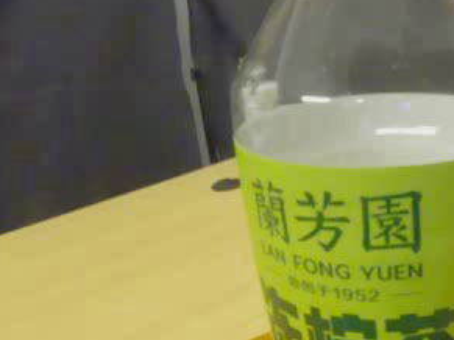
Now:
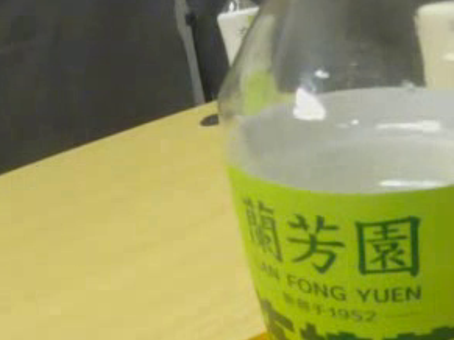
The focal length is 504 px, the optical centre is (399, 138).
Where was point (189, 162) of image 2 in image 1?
[201, 228]
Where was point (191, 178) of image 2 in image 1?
[202, 243]
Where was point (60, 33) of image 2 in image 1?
[67, 82]
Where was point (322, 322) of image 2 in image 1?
moved
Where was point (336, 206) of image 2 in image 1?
moved
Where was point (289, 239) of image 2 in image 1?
moved
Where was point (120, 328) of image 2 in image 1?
out of view
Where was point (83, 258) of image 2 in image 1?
[117, 328]
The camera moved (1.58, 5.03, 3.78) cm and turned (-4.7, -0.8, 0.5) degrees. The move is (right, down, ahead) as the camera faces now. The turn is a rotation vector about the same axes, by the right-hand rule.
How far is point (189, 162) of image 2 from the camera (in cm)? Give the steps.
Match in image 1: (201, 228)
Lens distortion: too large to triangulate
Depth ≈ 56.7 cm
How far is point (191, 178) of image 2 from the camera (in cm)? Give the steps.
Match in image 1: (202, 243)
Lens distortion: too large to triangulate
Depth ≈ 51.2 cm
